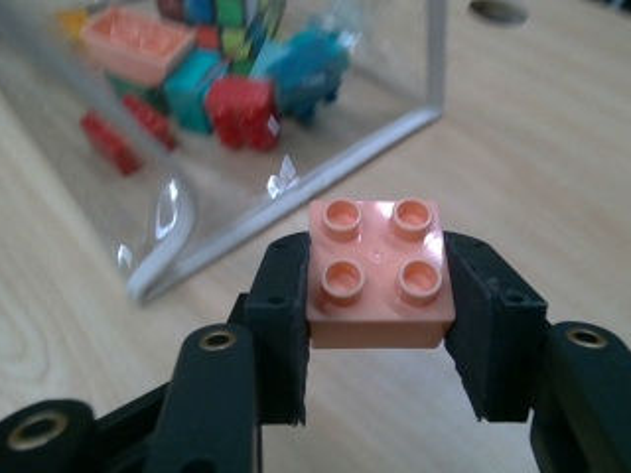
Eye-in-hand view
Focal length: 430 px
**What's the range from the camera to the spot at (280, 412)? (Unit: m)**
Roughly 0.074 metres from the viewpoint.

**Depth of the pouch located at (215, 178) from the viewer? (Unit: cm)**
About 22.9 centimetres.

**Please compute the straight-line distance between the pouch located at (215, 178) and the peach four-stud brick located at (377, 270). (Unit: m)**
About 0.156 metres apart.

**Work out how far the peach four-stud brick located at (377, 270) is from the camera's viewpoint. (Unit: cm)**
Roughly 9.3 centimetres.

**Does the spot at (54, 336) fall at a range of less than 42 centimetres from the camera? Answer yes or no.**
Yes

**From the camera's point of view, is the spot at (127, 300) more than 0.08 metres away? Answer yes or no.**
Yes

